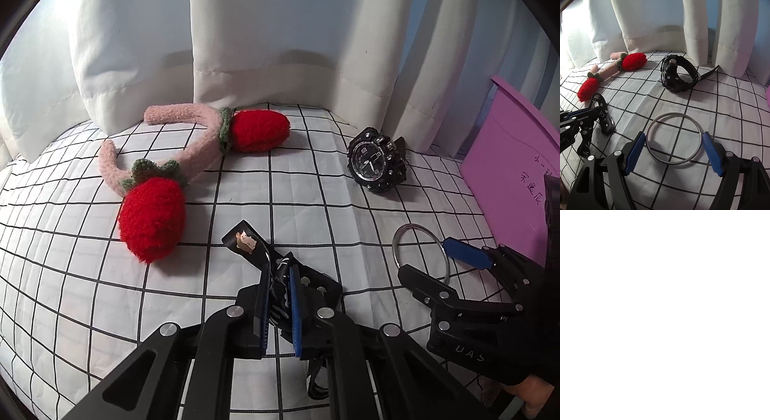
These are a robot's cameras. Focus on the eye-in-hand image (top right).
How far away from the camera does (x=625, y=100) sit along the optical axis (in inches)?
6.70

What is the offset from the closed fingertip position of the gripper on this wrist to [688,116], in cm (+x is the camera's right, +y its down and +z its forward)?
(2.1, -2.7, 1.2)

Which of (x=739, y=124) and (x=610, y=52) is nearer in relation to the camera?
(x=739, y=124)

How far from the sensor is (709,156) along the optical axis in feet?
0.264

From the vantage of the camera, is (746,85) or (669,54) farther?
(669,54)

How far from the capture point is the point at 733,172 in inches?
1.75

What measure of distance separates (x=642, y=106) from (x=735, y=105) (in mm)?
159

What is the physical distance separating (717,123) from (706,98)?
0.154 ft

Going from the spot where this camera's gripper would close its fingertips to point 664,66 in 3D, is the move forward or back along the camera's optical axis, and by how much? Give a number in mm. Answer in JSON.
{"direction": "forward", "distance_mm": 35}

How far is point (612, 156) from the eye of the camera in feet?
0.216

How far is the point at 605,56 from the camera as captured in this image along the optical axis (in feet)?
1.019

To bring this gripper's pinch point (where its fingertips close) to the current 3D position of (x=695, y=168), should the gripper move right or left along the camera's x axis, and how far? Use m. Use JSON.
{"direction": "right", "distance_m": 0.022}

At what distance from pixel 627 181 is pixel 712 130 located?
132 millimetres

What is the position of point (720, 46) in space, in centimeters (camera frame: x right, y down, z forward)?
(11.0, -12.5, 15.6)

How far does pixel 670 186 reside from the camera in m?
0.086

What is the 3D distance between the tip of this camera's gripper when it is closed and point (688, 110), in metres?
0.047

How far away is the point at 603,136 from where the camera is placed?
0.428 feet

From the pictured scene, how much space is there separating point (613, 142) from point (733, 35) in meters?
0.270

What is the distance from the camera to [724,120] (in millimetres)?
127

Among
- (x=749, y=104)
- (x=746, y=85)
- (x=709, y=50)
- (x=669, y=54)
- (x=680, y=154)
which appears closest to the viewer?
(x=680, y=154)

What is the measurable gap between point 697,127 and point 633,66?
193mm

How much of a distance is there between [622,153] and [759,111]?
22.4 cm

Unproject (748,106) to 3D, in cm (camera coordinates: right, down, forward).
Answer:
(15.4, 0.0, 13.5)

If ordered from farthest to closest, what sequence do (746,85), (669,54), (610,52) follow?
(610,52) → (669,54) → (746,85)

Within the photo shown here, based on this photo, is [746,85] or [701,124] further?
[746,85]

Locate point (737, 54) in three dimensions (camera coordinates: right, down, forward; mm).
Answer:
(139, -105, 139)

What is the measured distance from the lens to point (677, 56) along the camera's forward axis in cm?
16.1
